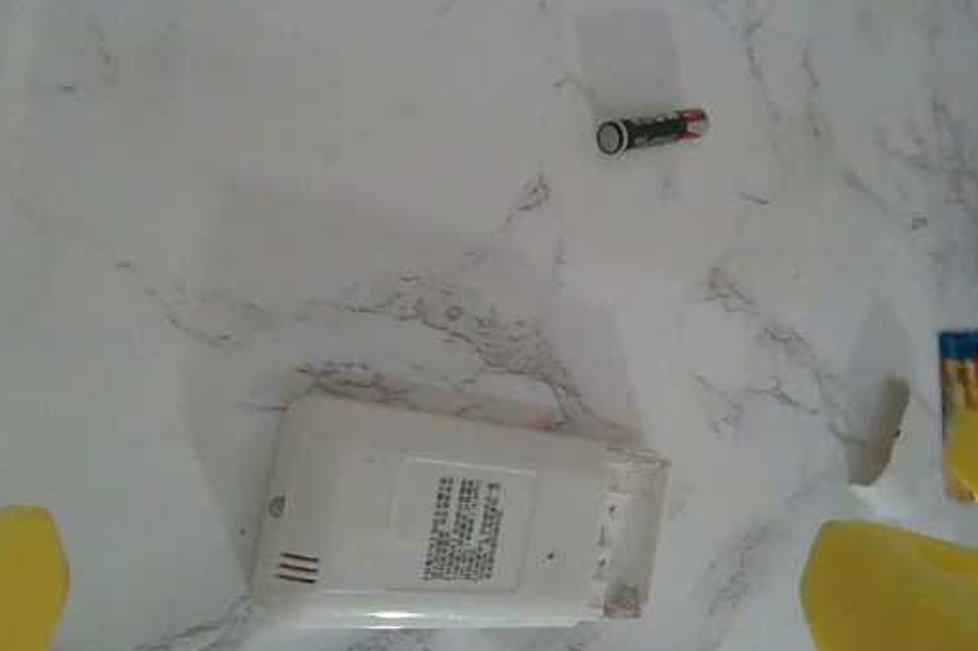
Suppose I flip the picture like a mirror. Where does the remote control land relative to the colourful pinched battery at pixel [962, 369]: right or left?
Right
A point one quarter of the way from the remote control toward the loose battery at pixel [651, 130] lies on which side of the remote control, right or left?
Right
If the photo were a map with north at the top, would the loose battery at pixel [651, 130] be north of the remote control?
Yes
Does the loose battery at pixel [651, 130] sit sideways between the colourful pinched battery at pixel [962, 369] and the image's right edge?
No
